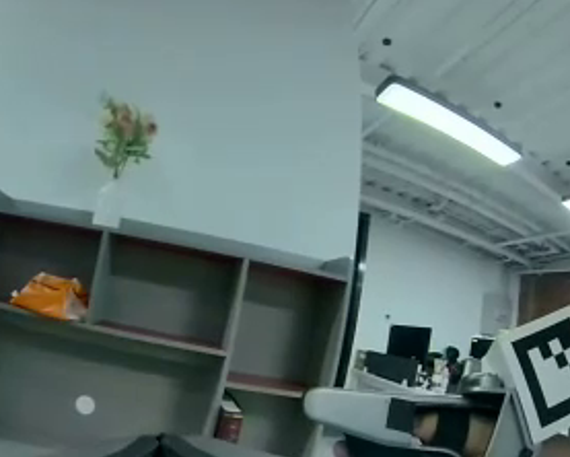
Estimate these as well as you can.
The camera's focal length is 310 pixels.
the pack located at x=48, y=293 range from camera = 20.0 inches
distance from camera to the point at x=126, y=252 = 27.7 inches
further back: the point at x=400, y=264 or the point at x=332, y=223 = the point at x=400, y=264
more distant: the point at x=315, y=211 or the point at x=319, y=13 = the point at x=319, y=13
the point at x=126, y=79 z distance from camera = 32.1 inches
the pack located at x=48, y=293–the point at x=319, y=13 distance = 51.6 inches
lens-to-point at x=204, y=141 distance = 33.5 inches
